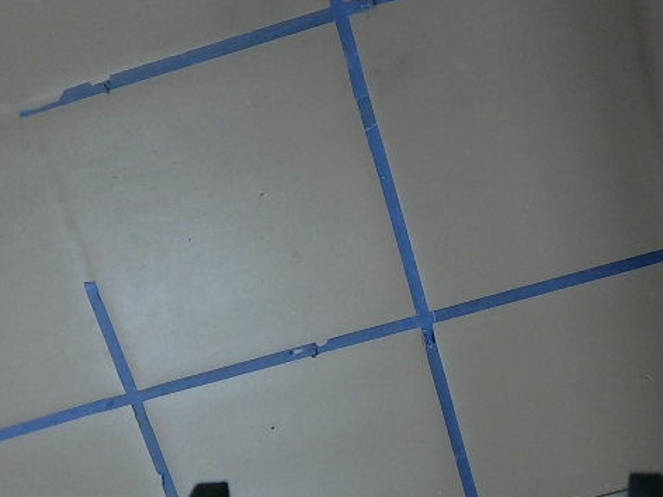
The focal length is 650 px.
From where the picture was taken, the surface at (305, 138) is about 19.3 in away.
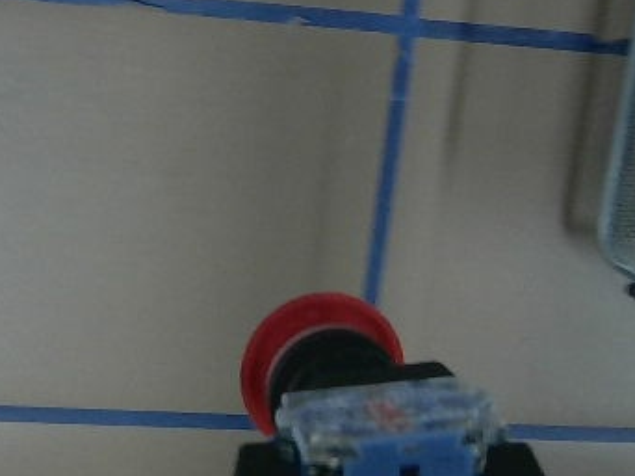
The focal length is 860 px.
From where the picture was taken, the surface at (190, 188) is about 18.8 in away.
